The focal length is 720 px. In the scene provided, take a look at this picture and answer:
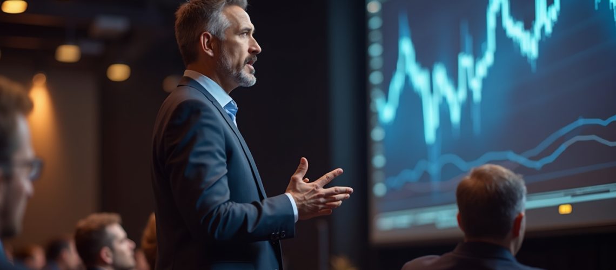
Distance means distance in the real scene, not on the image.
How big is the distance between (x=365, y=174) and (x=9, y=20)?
3.88 metres

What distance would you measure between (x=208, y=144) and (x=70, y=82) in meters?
7.71

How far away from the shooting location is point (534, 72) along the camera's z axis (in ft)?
11.8

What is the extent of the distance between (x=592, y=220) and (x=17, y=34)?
660 cm

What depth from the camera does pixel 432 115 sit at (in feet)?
14.8

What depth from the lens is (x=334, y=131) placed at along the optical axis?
567 centimetres

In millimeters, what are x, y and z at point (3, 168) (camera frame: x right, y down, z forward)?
(-483, 53, 1140)

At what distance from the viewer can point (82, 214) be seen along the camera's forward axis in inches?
350

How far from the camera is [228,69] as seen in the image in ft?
7.02

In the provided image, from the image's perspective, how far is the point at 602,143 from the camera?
3.13 metres

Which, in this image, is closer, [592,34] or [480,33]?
[592,34]

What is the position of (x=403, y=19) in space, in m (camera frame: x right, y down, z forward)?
(0.65, -0.79, 4.89)

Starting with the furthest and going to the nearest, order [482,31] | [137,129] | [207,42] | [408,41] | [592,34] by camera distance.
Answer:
1. [137,129]
2. [408,41]
3. [482,31]
4. [592,34]
5. [207,42]

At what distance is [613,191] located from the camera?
3.07 meters

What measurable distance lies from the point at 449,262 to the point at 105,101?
24.3 feet

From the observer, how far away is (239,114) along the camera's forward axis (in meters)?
6.56

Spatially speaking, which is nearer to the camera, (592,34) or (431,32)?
(592,34)

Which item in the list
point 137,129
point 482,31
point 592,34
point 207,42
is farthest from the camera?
point 137,129

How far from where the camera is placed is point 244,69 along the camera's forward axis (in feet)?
7.13

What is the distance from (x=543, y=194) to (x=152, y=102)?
17.5ft

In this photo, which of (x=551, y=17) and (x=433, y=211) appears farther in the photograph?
(x=433, y=211)

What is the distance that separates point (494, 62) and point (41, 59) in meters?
6.37

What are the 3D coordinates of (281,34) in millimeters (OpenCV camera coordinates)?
(-233, -892, 6387)
